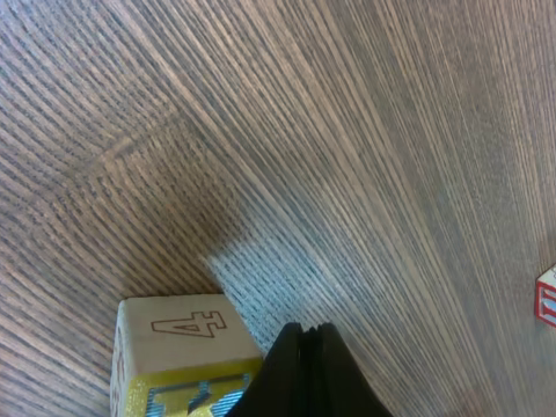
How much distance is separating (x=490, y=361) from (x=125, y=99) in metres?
0.22

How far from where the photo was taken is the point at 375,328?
0.15m

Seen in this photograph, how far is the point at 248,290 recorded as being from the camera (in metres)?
0.12

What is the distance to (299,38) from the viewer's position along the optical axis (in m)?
0.10

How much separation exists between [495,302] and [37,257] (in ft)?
0.64

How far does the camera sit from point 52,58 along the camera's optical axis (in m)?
0.08

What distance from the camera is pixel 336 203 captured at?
0.399 feet

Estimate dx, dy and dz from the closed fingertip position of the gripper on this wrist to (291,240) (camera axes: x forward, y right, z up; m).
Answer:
(0.024, -0.004, 0.024)

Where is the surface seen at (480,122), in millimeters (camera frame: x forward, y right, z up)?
(138, 78, 33)

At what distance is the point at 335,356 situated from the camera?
2.85 inches

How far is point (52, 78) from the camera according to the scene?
82 millimetres

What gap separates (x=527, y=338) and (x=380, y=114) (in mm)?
186

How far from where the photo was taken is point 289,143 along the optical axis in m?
0.11

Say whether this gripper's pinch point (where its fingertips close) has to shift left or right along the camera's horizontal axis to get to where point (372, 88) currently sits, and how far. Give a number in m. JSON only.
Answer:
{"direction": "right", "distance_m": 0.021}

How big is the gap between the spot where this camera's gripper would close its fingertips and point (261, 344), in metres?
0.04

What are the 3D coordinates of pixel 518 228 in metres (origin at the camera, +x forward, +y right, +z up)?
(0.171, 0.117, -0.010)

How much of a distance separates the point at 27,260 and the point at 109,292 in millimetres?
20

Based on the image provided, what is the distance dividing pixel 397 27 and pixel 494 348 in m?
0.18

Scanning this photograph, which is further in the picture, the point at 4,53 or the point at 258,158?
the point at 258,158

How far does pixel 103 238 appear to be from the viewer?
9.6 centimetres

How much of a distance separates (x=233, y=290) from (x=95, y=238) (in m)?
0.04

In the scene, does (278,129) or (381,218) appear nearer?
(278,129)

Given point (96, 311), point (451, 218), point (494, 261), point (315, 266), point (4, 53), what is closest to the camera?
point (4, 53)

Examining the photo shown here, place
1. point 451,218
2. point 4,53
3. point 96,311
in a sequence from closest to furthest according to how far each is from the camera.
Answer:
point 4,53 → point 96,311 → point 451,218

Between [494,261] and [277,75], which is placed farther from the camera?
[494,261]

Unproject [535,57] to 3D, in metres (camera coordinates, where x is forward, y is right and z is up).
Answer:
(0.140, 0.103, 0.061)

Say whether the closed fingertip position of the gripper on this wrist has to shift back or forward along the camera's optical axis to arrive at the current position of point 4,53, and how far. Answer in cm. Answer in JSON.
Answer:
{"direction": "back", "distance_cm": 1.7}
